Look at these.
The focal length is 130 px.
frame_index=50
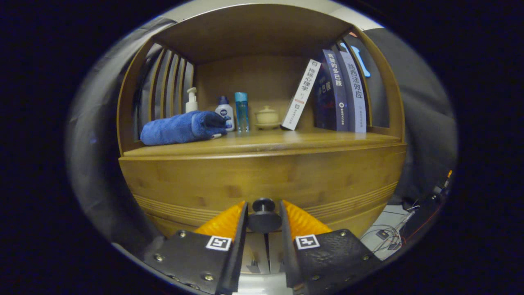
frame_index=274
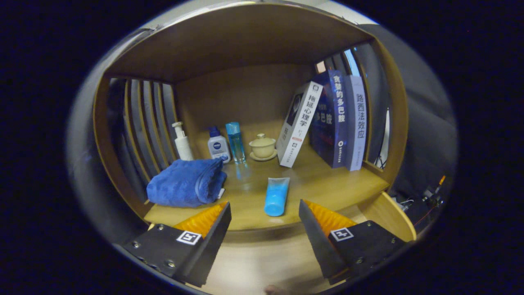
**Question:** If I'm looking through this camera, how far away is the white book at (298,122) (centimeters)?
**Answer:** About 30.0 centimeters

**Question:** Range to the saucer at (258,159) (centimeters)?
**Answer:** About 39.7 centimeters

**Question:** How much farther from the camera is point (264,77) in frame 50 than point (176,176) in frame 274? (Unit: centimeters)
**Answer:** 20.6 centimeters

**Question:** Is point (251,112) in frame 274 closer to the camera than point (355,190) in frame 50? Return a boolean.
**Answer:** False

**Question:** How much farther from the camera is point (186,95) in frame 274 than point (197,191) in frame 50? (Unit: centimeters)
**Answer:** 23.6 centimeters

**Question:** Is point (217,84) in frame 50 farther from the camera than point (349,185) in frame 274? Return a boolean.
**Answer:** True

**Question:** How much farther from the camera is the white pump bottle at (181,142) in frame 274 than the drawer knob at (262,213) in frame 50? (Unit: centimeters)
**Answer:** 23.7 centimeters

